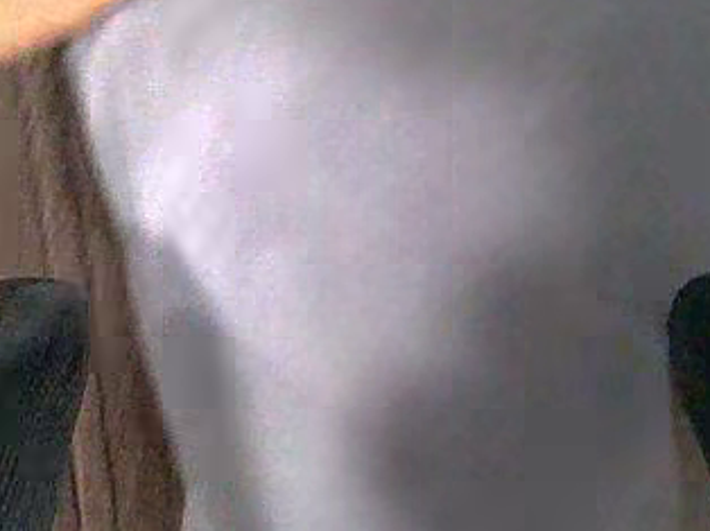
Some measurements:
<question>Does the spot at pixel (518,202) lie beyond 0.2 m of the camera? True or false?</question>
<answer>False.</answer>
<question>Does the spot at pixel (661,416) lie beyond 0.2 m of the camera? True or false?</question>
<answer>False.</answer>
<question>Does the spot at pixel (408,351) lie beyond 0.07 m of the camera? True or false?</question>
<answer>True.</answer>
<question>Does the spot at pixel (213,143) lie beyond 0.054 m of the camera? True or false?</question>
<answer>True.</answer>
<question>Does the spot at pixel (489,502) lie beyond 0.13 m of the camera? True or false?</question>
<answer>False.</answer>
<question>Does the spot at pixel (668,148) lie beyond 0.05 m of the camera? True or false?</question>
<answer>True.</answer>
